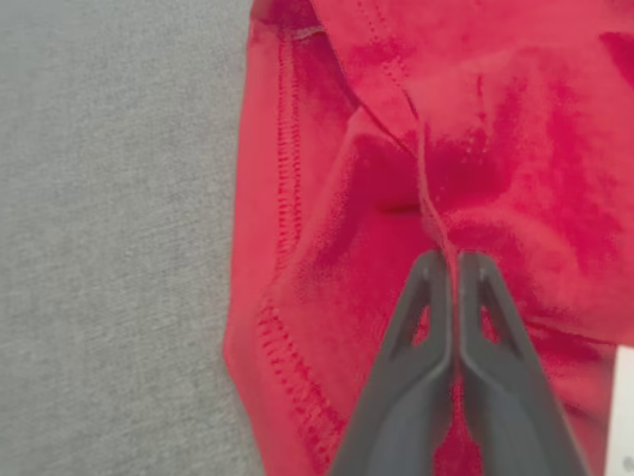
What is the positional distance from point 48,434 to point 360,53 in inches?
4.36

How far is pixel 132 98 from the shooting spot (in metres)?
0.203

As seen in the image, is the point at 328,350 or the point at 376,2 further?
the point at 376,2

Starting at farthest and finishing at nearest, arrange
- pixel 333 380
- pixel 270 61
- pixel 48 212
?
pixel 270 61 → pixel 48 212 → pixel 333 380

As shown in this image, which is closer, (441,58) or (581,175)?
(581,175)

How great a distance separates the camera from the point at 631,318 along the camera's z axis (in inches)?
3.94

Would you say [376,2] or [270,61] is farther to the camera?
[270,61]

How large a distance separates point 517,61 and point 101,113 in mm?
131

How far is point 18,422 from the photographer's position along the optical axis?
13.5 centimetres

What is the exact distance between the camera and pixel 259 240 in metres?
0.150

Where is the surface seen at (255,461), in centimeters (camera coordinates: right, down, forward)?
(-1.1, 4.2, 11.8)

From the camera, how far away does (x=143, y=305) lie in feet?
0.483

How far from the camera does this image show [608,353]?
0.323ft

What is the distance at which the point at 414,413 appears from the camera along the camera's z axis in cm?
7.2

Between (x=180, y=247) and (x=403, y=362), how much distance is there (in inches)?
3.53

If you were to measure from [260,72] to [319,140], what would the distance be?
4.1 cm

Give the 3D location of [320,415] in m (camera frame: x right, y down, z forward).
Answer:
(0.001, 0.032, 0.110)

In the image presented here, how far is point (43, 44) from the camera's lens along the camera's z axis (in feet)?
0.792

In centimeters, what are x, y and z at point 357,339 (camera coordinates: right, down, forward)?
(0.8, 2.0, 11.8)

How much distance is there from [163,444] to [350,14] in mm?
112

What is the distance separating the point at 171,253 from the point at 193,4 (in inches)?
5.19

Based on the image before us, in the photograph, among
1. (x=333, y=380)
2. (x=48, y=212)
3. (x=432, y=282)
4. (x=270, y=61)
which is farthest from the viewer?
(x=270, y=61)

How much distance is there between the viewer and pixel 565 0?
15.6cm
